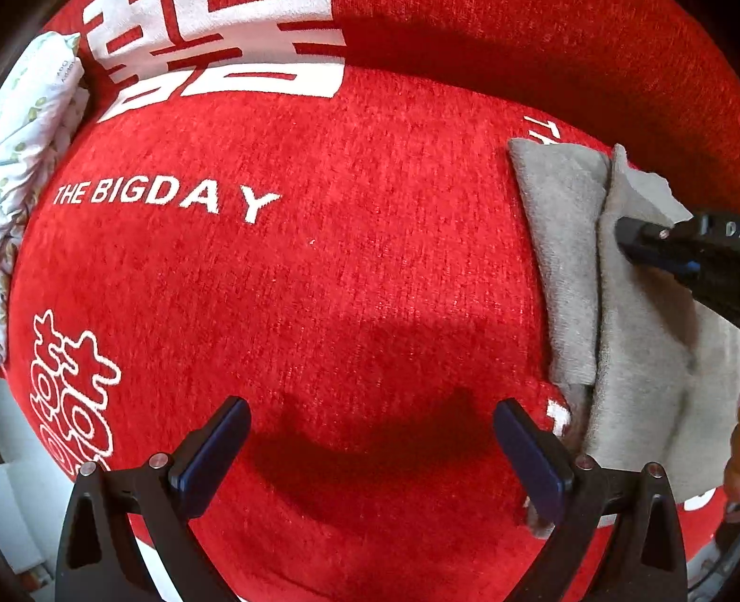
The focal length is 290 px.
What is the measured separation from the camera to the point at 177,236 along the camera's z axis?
16.6 cm

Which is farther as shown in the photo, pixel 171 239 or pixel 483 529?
pixel 171 239

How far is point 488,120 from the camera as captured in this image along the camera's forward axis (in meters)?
0.191

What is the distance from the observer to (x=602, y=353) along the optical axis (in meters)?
0.114

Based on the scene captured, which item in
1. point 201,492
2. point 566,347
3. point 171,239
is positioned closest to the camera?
point 201,492

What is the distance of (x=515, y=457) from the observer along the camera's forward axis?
0.273ft

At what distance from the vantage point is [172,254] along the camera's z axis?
16.3 cm

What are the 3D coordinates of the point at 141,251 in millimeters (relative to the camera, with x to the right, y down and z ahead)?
(-165, -38, 161)

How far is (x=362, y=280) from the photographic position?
163mm

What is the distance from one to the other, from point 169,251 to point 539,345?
0.779 feet

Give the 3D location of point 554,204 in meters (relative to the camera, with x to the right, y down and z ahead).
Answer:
(0.110, -0.059, 0.143)

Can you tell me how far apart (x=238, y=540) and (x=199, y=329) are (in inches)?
5.94

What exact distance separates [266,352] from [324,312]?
0.042 metres

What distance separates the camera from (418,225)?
168 millimetres

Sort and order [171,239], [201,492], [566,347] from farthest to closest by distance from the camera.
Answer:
[171,239]
[566,347]
[201,492]

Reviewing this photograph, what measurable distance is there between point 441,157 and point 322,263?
0.364 feet

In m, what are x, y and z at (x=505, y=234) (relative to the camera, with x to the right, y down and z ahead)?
(0.081, -0.041, 0.158)

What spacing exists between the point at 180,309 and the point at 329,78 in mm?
233

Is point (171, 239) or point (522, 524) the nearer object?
point (522, 524)

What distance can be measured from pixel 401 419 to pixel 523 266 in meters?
0.109

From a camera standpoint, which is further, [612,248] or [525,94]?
[525,94]

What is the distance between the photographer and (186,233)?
0.167 m

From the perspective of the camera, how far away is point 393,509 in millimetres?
129
